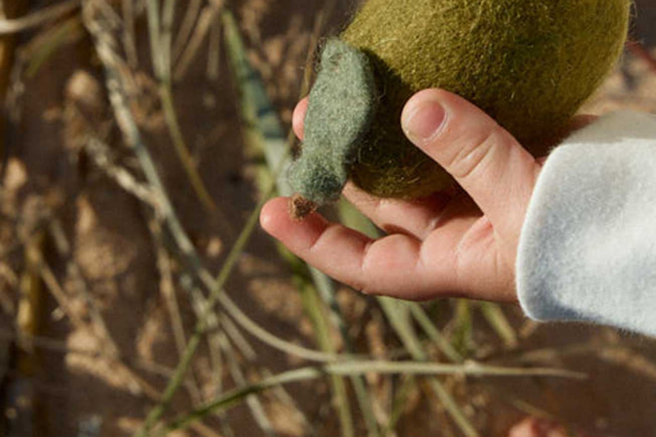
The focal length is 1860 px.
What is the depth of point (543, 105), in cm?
46.5
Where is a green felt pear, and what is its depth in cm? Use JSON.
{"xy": [465, 41], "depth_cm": 44.9}
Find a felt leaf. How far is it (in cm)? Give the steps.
Location: (333, 122)
Edge pixels: (312, 201), (354, 47)
Span in pixels = √((354 − 312)² + (201 − 47)²) = 160 px
Actual span ≈ 3.9 cm
Distance from the camera = focal length × actual span ÷ span in pixels = 1860 × 3.9 ÷ 160 = 45.3 cm
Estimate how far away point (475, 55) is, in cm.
45.0
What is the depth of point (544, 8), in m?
0.454
